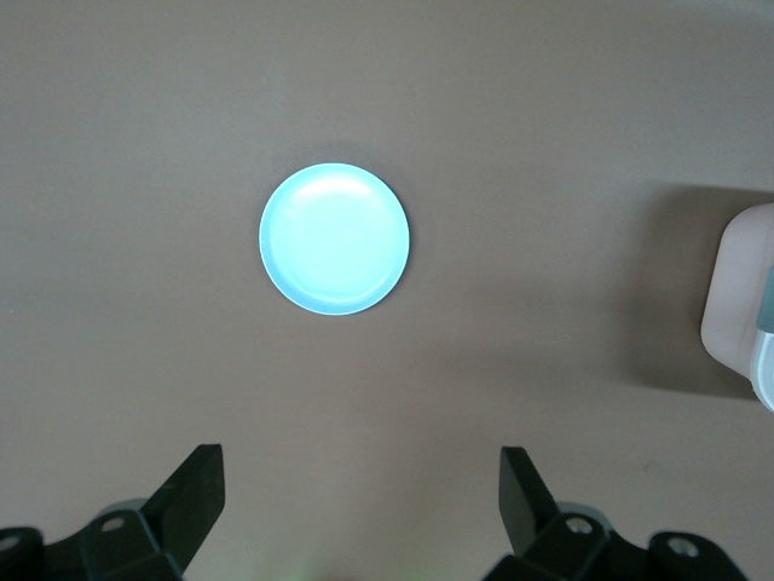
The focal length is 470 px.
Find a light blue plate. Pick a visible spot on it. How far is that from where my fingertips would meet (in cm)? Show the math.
Where the fingertips would meet: at (361, 473), depth ~ 16.4 cm
Light blue plate: at (334, 226), depth ~ 58.3 cm
Forward = object depth - fingertip depth = 58.3 - 16.4 = 41.9 cm
Right of the fingertips ~ -6.0 cm
Down from the fingertips ~ -14.8 cm
Distance = sqrt(forward**2 + right**2 + down**2) = sqrt(41.9**2 + (-6.0)**2 + (-14.8)**2) = 44.8 cm
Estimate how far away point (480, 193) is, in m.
0.573
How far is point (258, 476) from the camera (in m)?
0.652
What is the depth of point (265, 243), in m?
0.580
